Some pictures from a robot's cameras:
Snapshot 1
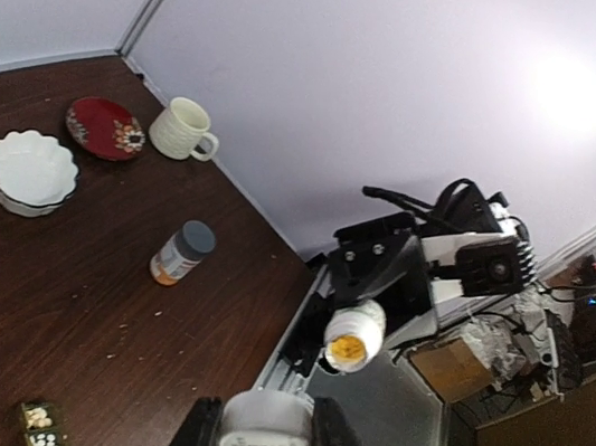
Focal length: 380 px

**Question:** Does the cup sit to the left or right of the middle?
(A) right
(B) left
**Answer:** (B)

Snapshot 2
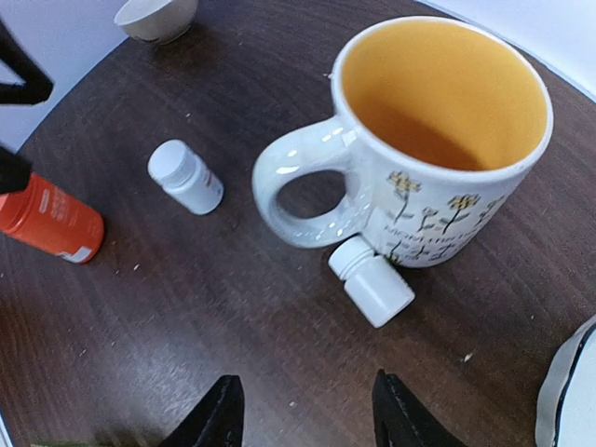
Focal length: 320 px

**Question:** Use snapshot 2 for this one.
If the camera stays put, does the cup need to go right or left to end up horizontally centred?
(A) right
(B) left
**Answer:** (B)

